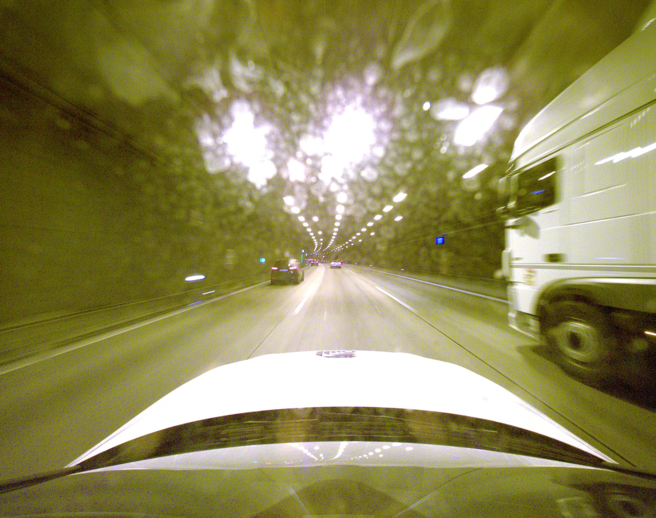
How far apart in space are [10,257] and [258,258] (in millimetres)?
16032

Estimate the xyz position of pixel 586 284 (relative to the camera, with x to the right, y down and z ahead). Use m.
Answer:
(3.00, 0.32, 2.90)

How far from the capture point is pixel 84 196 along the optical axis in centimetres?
621

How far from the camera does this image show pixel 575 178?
3183mm

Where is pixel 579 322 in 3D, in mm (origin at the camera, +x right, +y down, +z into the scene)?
(3020, 778, 2997)

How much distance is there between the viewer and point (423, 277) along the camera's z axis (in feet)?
63.6

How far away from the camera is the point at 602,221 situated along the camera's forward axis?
107 inches

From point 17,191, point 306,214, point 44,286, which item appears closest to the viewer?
point 17,191

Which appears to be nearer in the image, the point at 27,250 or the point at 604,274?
the point at 604,274

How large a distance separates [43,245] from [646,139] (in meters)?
9.80

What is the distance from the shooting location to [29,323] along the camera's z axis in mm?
5143

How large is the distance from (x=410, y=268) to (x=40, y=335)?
98.4ft

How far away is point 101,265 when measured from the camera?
6654 millimetres

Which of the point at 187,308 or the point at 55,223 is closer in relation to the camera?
the point at 55,223

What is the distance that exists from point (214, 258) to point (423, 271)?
19.7 meters

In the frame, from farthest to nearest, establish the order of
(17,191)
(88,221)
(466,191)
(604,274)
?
(466,191) → (88,221) → (17,191) → (604,274)

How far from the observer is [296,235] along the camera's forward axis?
37.3 meters

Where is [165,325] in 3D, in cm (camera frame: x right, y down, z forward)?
(-411, 165, 603)

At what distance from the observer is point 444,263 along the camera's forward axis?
2152 centimetres

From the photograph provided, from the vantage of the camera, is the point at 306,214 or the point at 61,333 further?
the point at 306,214

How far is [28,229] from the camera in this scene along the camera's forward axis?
509 centimetres

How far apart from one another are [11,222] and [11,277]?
1.07 metres

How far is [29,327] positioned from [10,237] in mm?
1888
